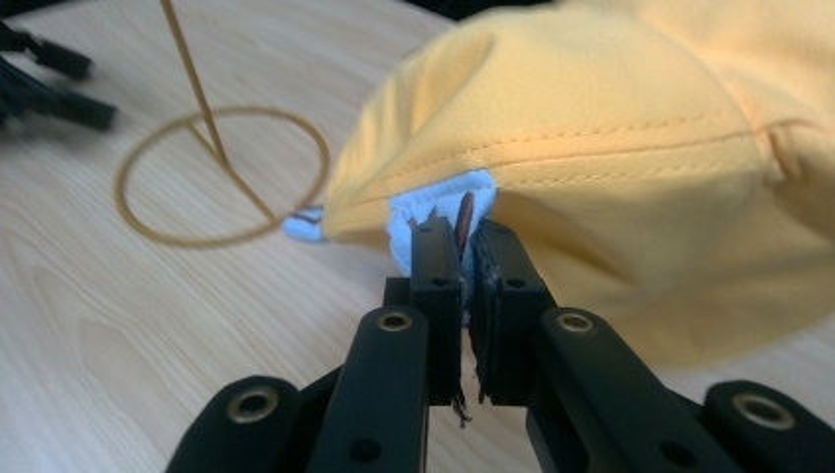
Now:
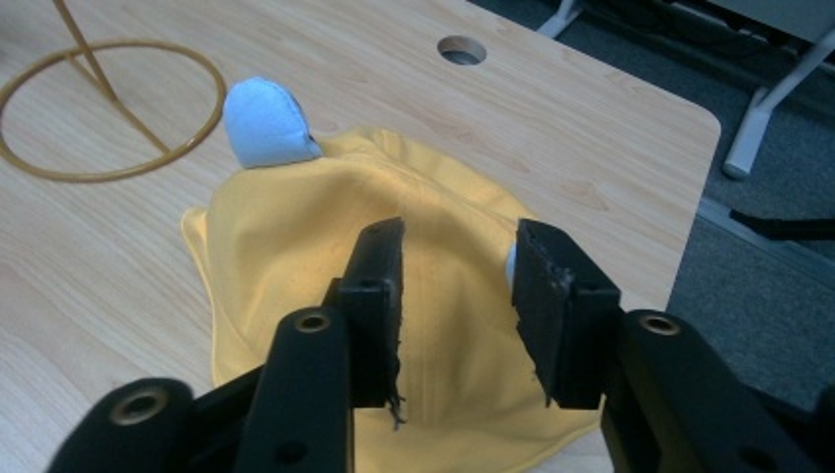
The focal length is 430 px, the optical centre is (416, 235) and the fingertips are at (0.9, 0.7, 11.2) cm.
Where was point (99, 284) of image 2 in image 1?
[203, 358]
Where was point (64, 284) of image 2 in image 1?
[170, 356]
